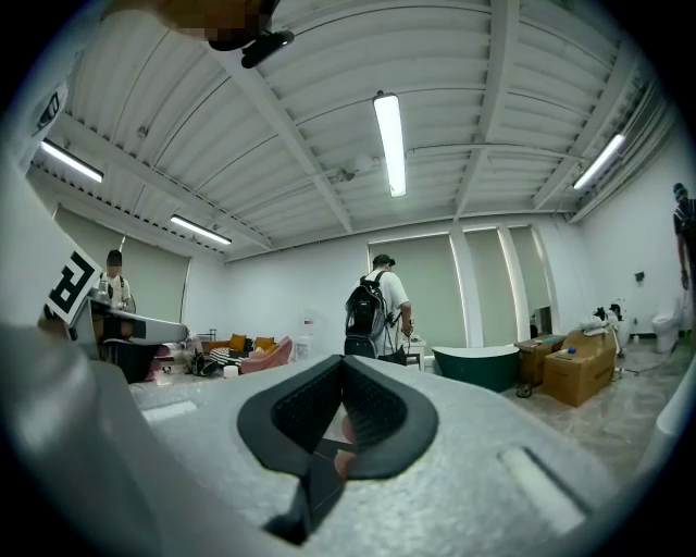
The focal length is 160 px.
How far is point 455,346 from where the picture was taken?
7.783 feet

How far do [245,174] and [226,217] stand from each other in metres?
1.15

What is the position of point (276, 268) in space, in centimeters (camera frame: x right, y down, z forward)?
(-161.2, -16.2, 371.2)

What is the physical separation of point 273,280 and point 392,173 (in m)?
3.23

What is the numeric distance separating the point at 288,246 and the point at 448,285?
3.32 metres

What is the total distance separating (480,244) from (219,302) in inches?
255.35

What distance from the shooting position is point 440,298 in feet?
8.68

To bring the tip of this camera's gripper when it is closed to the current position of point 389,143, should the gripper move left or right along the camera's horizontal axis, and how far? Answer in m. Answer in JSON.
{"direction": "right", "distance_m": 0.404}

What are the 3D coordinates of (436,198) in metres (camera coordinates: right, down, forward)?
(1.546, -1.299, 2.450)

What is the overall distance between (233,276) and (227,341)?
5.732ft

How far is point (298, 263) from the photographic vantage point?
3.56m

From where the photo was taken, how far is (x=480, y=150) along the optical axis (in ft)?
4.23

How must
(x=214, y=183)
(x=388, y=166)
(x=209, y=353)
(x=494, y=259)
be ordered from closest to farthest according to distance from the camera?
1. (x=388, y=166)
2. (x=214, y=183)
3. (x=494, y=259)
4. (x=209, y=353)

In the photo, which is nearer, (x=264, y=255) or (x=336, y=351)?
(x=336, y=351)

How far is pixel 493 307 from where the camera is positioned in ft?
7.59

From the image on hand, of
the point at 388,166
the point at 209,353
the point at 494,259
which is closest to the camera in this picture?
the point at 388,166

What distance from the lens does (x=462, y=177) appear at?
193.5cm

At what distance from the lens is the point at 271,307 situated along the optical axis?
11.450 feet

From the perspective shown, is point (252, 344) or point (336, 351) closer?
point (336, 351)

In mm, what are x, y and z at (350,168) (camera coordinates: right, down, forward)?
(54, -1095, 1518)

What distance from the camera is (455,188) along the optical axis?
85.83 inches

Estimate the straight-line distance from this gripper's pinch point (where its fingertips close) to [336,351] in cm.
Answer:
306.3

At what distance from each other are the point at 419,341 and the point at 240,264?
4.57 m

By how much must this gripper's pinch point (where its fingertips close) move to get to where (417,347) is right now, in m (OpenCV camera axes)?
(0.948, 0.901, 1.863)

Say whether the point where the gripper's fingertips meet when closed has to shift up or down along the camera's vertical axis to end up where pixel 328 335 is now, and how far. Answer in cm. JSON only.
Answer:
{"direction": "down", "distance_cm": 107.9}

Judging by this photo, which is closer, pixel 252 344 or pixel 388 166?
pixel 388 166

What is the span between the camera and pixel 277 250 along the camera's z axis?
383.1 centimetres
